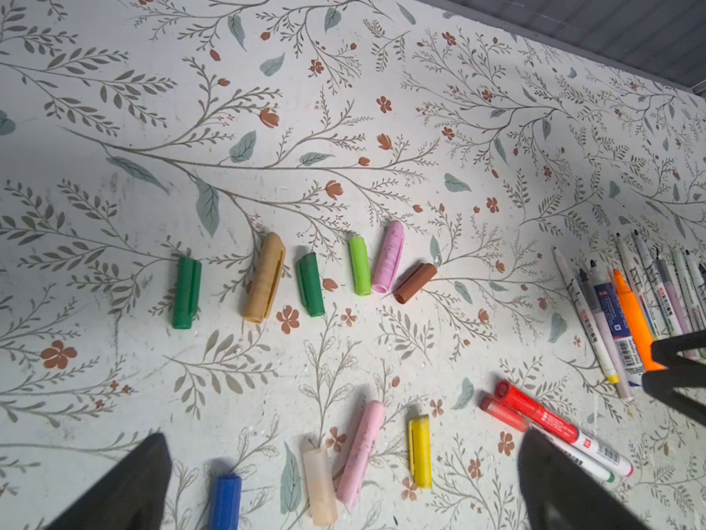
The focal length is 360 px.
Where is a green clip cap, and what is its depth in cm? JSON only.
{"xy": [311, 290], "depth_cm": 25.2}
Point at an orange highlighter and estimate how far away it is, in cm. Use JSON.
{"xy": [626, 297], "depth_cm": 38.8}
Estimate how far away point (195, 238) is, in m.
0.24
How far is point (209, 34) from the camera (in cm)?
29.3
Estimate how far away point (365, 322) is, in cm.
27.1
